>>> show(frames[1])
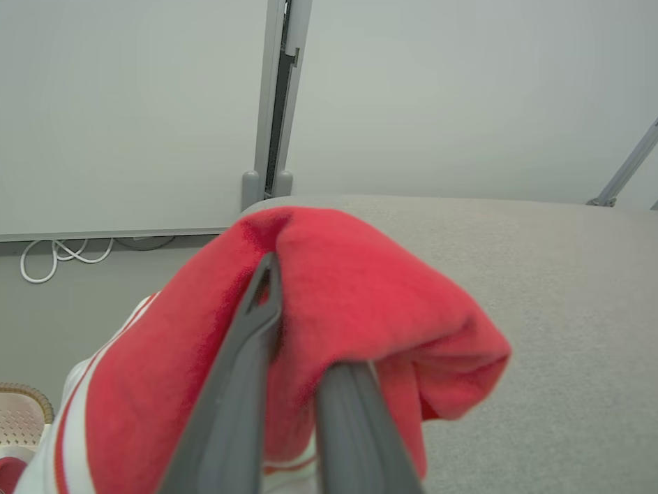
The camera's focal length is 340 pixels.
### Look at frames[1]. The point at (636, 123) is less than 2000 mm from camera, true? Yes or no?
Yes

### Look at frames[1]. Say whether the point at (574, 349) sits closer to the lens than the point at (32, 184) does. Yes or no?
Yes

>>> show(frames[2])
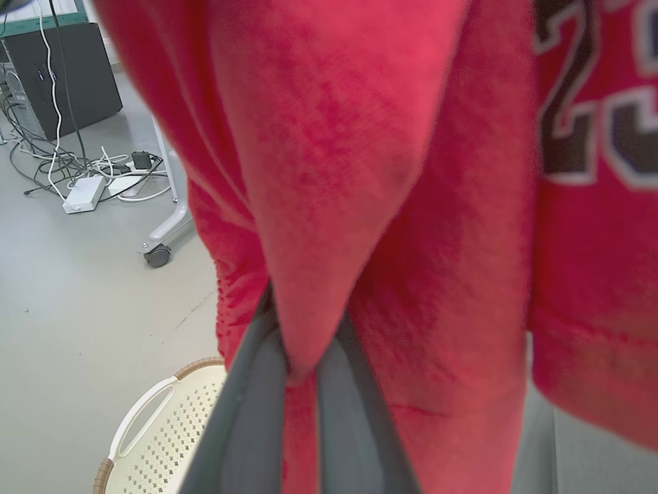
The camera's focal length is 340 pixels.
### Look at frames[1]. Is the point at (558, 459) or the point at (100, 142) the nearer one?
That would be the point at (558, 459).

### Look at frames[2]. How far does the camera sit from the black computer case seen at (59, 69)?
It's about 1376 mm away.

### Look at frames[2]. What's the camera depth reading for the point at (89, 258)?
The point at (89, 258) sits about 870 mm away.

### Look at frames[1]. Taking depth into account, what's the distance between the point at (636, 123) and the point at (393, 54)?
About 808 mm apart.

